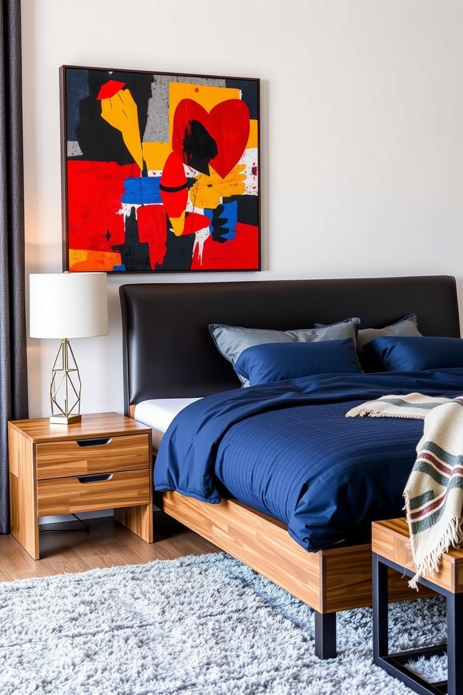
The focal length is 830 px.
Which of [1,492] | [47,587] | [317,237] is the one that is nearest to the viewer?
[47,587]

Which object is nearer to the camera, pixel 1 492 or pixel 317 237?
pixel 1 492

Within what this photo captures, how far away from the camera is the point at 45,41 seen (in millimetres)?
3988

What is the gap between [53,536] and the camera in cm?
391

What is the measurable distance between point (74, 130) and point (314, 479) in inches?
92.2

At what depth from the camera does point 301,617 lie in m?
2.84

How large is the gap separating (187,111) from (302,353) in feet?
4.63

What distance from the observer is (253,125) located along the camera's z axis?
4.43m

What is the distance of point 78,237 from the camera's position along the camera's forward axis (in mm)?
4066

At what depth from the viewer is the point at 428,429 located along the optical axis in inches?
95.3

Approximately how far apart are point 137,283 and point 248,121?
3.52ft

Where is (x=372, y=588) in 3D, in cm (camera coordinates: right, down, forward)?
(41, 71, 244)

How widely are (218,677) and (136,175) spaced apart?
102 inches

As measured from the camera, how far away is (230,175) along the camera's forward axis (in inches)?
173

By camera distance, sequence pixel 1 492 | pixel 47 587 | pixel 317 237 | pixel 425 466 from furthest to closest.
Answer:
pixel 317 237 > pixel 1 492 > pixel 47 587 > pixel 425 466

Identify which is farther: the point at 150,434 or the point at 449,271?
the point at 449,271

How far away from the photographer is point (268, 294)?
4367 millimetres

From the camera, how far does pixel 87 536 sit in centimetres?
389

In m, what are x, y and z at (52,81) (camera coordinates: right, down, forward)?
(-0.86, -1.29, 4.02)

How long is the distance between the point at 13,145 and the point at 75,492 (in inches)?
63.2

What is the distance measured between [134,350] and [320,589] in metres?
1.93

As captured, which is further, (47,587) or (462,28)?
(462,28)

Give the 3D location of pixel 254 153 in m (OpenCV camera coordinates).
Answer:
(0.12, -1.04, 4.45)
